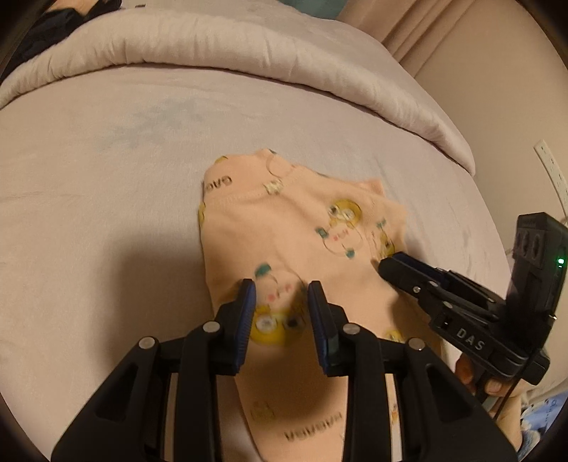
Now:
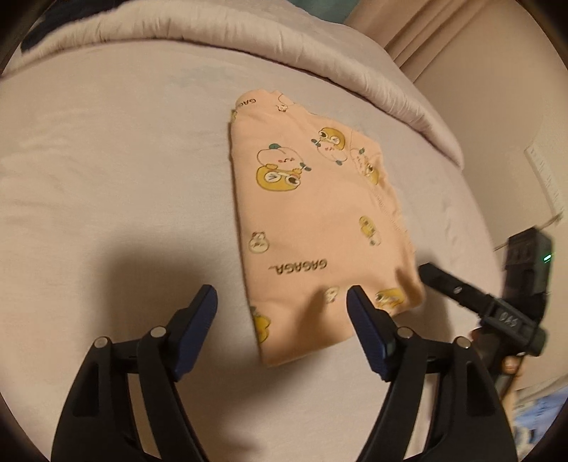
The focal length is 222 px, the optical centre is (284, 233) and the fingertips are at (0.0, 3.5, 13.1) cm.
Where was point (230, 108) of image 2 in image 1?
[199, 180]
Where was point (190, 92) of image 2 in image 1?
[143, 157]
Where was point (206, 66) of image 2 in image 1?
[167, 102]
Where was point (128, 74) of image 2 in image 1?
[67, 134]
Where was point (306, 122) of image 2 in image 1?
[309, 199]
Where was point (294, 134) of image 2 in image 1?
[291, 233]
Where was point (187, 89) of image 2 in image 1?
[140, 149]
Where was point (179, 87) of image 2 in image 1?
[128, 147]
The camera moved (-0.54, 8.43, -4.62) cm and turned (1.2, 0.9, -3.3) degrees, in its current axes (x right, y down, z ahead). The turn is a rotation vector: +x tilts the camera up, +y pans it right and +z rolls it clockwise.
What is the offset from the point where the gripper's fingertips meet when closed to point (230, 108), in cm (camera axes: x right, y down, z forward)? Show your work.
Match in image 1: (199, 180)
Lens distortion: too large to triangulate
Depth by eye ≈ 18.1 cm
Right of the camera ≈ -5.1 cm
Down from the camera ≈ -11.8 cm
Offset = (right, down, depth) − fingertips = (-5.1, -11.8, 18.1) − (0.0, 3.5, 13.1) = (-5.1, -15.3, 5.0) cm
Is that point where the fingertips would close? no
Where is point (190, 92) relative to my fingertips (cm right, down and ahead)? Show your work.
Match in image 1: (143, 157)
Lens distortion: too large to triangulate
Depth by eye ≈ 17.0 cm
Right of the camera ≈ -9.1 cm
Down from the camera ≈ -13.7 cm
Offset = (right, down, depth) − fingertips = (-9.1, -13.7, 17.0) − (0.0, 3.5, 13.1) = (-9.1, -17.2, 3.9) cm
Is that point where the fingertips would close? no
